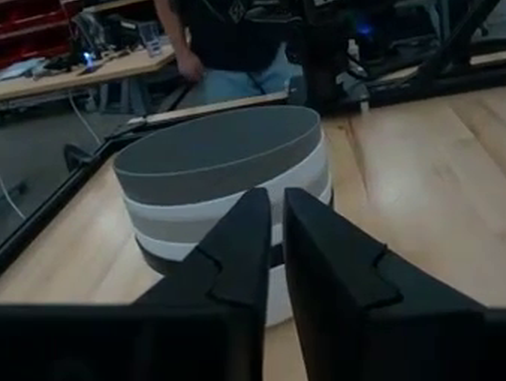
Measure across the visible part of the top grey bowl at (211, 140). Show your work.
Physical size: about 13.9 cm
Edges: (119, 180), (320, 130)
Size in the image = sqrt((320 - 119)^2 + (180 - 130)^2) = 207 px
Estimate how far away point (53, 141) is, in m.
4.169
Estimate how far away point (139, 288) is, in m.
0.428
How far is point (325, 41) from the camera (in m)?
0.711
